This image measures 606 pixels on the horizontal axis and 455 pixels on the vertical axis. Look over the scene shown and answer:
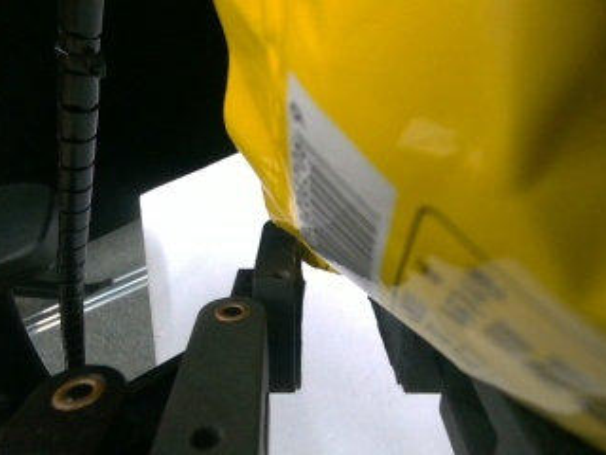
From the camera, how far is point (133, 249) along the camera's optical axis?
1.30 metres

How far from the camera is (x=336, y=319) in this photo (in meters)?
0.24

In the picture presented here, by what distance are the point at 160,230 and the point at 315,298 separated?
15.1 centimetres

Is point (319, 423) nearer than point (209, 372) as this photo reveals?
No

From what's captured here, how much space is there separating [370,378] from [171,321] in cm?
13.6

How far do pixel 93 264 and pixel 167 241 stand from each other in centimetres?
112.8

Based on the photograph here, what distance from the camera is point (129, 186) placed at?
1.09 meters

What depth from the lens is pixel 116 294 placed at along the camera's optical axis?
3.893 ft

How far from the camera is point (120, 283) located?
3.997ft

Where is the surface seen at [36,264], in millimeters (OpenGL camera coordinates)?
(-149, -21, -230)

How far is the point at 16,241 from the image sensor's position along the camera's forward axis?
22.9 cm

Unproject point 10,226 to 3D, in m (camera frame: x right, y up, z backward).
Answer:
(-0.172, 0.001, -0.240)

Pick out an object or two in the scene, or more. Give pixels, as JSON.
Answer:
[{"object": "bag", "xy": [491, 143]}]

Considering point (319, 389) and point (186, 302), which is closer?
point (319, 389)

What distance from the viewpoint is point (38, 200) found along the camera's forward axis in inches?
10.27

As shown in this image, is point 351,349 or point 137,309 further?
point 137,309

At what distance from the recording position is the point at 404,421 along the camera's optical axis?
19.5 cm

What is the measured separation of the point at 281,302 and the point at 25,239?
0.689ft
